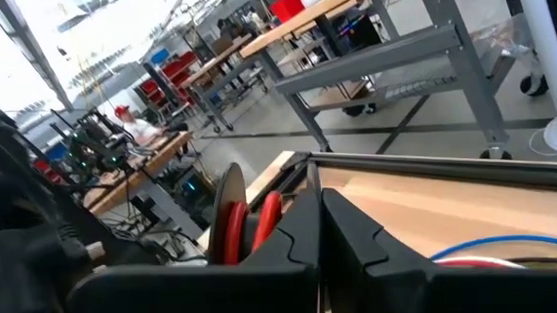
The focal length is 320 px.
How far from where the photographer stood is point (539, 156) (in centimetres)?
124.1

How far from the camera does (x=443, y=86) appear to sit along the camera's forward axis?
1260 mm

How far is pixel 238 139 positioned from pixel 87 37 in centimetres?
264.4

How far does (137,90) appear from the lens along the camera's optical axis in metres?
4.956

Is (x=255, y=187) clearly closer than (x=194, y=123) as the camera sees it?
Yes

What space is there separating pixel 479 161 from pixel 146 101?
5.272 m

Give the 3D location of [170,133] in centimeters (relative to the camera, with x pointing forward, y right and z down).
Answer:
(229.2, -77.6, -17.0)

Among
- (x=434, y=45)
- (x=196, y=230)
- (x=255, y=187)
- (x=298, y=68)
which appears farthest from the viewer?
(x=196, y=230)

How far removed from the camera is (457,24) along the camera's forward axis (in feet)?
3.390

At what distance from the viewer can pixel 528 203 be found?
0.318 meters

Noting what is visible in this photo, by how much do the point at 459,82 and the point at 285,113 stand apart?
2903mm

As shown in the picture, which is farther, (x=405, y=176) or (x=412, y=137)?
(x=412, y=137)

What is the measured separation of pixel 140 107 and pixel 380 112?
3.924 m

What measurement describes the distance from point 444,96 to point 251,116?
10.674 feet

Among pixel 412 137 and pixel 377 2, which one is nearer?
pixel 412 137

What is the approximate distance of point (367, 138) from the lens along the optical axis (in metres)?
2.273

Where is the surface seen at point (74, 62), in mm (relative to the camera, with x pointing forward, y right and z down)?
(4535, -2906, -1339)

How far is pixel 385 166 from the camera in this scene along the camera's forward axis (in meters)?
0.502

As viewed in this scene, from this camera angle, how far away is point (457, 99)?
1.956 meters

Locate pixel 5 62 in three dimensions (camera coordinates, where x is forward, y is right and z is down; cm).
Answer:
(388.8, -331.4, -113.9)

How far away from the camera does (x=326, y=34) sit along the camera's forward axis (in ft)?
6.469

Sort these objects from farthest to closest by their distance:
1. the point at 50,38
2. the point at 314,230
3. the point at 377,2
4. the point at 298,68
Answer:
1. the point at 50,38
2. the point at 377,2
3. the point at 298,68
4. the point at 314,230

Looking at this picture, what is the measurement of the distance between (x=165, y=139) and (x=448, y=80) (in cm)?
176.6
